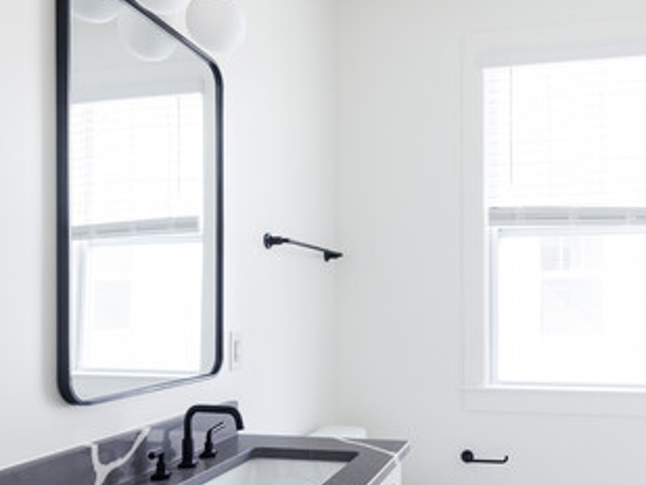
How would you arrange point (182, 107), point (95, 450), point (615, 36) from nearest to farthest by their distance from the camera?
point (95, 450) → point (182, 107) → point (615, 36)

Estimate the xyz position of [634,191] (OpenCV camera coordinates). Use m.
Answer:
(1.29, -0.21, 2.51)

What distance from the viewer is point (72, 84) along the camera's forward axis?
1396 millimetres

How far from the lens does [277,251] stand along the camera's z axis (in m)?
2.28

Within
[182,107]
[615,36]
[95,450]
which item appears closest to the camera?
[95,450]

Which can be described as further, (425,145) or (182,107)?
(425,145)

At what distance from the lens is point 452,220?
2696 millimetres

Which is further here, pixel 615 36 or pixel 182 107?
pixel 615 36

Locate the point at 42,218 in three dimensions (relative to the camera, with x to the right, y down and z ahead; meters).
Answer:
(-0.52, -0.04, 1.32)

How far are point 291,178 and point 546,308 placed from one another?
119 cm

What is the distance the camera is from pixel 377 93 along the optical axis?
2883 mm

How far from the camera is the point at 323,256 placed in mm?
2707

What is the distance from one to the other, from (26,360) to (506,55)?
2.21m

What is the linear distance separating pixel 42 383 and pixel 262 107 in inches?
48.7

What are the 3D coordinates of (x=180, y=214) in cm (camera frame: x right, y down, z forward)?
(-36, -6, 173)

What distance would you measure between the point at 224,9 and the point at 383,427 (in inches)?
70.9

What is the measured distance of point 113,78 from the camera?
1.52 meters

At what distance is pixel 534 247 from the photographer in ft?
8.69

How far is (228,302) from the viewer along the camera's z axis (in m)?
1.94

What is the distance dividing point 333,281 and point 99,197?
1.49 meters

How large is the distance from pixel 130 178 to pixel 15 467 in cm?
67

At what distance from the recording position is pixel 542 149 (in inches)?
105

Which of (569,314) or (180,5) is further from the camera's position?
(569,314)
